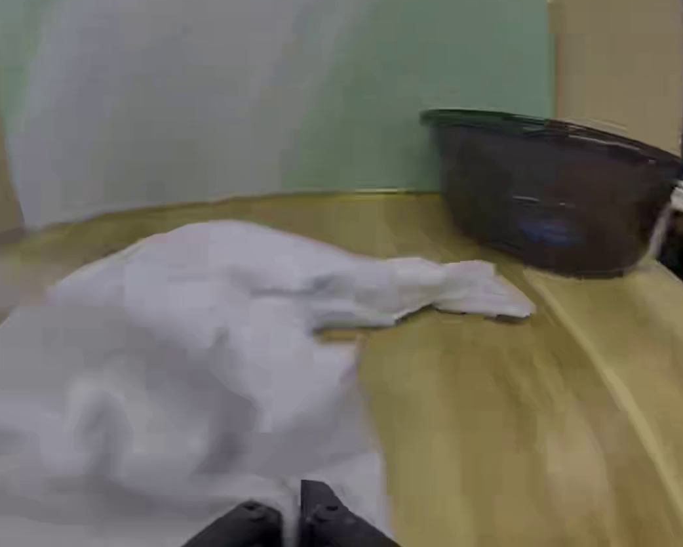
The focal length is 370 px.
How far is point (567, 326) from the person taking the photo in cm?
29.6

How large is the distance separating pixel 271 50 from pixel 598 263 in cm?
56.8

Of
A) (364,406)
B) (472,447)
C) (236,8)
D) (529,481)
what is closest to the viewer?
(529,481)

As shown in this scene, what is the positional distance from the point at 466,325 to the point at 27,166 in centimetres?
89.2

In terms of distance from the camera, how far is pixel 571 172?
30.1 centimetres

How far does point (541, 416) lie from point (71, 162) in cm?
85.2

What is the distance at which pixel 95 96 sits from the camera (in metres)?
0.565

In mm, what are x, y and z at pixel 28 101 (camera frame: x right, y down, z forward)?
(-634, -400, 548)

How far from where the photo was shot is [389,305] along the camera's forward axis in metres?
0.297

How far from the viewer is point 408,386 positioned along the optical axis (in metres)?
0.237

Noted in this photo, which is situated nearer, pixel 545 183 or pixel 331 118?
pixel 545 183

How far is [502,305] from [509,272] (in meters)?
0.108

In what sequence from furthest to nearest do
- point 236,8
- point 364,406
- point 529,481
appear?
point 236,8 > point 364,406 > point 529,481

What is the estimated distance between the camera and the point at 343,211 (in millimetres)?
590

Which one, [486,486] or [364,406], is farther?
[364,406]

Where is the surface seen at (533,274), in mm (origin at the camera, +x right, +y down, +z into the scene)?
(214, -5, 385)

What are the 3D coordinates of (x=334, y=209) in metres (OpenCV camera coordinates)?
(-0.010, -0.104, 0.599)

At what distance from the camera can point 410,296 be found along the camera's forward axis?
0.984 feet

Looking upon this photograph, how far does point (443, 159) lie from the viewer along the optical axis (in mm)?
419

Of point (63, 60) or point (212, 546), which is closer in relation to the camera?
point (212, 546)

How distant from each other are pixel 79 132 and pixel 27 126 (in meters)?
0.155

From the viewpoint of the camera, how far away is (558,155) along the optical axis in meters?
0.296

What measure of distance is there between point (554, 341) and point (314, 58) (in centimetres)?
54.6
